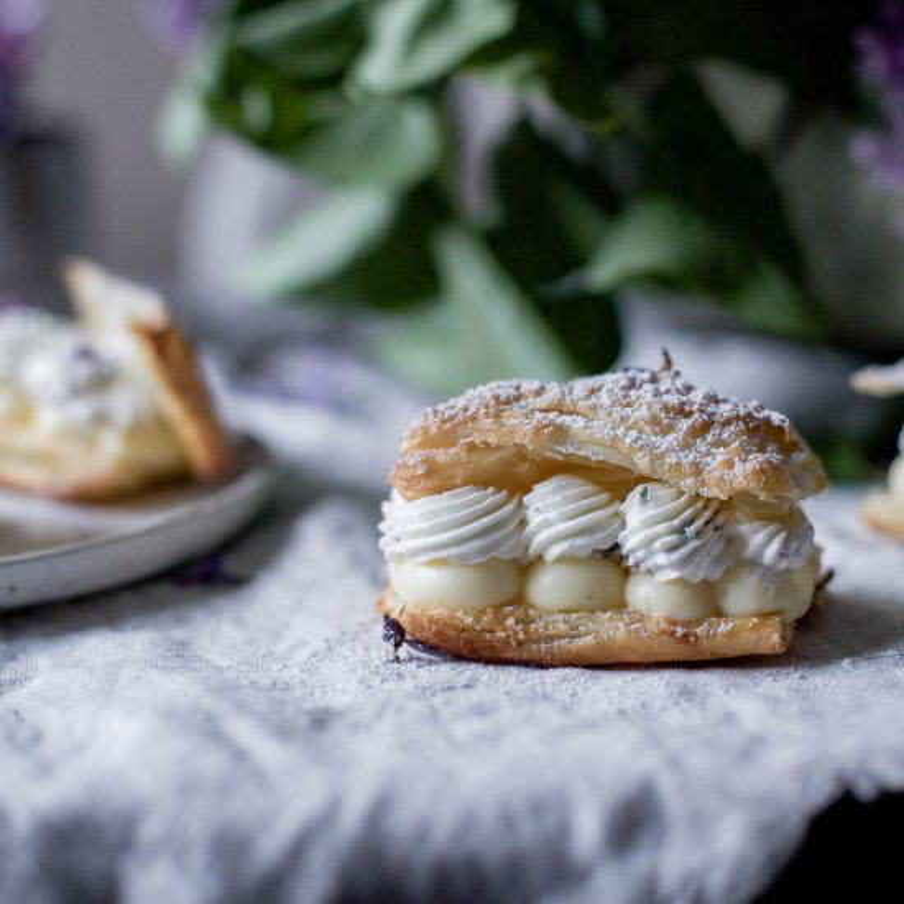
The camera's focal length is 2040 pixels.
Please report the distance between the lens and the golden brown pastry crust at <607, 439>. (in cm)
41.7 cm

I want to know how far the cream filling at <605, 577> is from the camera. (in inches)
16.6 in

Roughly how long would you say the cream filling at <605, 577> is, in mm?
89 mm

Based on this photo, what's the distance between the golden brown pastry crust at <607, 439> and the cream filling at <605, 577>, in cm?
2.9 cm

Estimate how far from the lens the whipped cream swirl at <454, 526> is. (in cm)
42.1 cm

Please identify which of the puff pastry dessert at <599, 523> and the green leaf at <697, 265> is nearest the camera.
the puff pastry dessert

